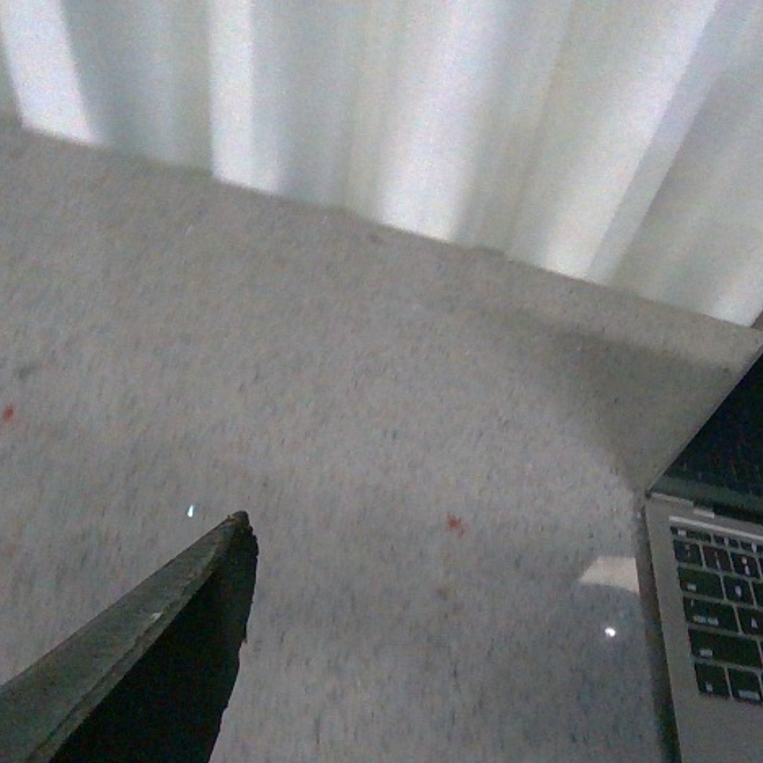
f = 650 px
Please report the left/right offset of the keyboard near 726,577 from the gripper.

Right: 14 cm.

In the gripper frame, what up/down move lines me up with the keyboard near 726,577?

Down: 20 cm.

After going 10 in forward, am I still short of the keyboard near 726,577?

Nope.

